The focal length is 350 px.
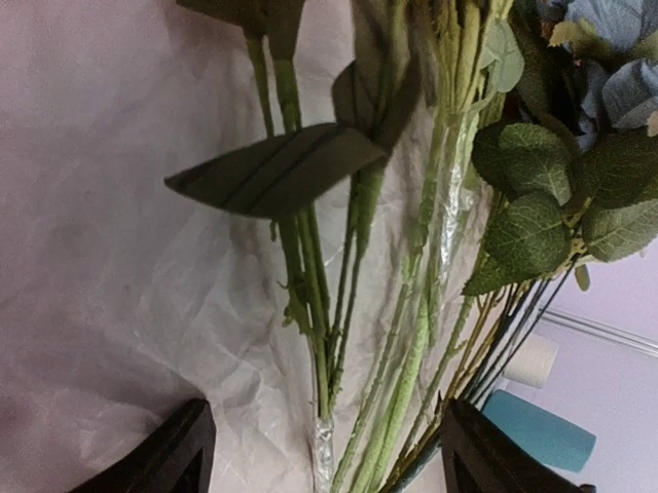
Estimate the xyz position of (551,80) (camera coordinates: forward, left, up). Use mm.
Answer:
(138, -113, 81)

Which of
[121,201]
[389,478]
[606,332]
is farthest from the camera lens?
[606,332]

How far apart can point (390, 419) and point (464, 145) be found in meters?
0.144

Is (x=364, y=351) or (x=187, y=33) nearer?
(x=187, y=33)

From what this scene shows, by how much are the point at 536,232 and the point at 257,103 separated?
116mm

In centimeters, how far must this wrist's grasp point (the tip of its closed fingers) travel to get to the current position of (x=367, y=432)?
9.5

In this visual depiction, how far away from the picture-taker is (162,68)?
0.203 feet

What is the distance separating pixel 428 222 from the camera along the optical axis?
0.132 m

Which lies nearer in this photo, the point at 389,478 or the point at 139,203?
the point at 139,203

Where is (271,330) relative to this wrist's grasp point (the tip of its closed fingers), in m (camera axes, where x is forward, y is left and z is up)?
(0.009, 0.017, 0.025)

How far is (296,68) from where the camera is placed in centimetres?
8.5

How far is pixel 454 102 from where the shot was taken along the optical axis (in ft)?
0.336

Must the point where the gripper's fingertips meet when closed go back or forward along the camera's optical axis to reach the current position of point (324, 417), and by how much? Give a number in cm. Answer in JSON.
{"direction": "forward", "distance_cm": 2.8}

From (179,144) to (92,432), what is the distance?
0.072 m

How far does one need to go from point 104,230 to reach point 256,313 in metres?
0.049

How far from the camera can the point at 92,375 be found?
0.205 feet

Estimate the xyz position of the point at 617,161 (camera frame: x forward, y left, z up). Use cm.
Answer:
(10.2, -11.4, 3.1)

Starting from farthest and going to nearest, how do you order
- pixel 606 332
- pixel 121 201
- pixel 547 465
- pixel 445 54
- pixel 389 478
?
pixel 606 332, pixel 547 465, pixel 389 478, pixel 445 54, pixel 121 201

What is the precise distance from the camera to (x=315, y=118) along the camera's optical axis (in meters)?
0.095

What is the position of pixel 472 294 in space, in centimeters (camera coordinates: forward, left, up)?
(14.7, -6.6, -2.4)

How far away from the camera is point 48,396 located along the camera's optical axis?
55 millimetres

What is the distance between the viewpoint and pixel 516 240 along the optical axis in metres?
0.130

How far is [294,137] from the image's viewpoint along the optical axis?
0.056 m

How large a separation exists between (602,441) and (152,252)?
3.184ft

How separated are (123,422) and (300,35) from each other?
11.1cm

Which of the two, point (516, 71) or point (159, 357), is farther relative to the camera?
point (516, 71)

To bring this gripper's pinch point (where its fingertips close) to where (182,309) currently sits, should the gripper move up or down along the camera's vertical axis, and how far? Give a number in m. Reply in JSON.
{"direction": "up", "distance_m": 0.036}
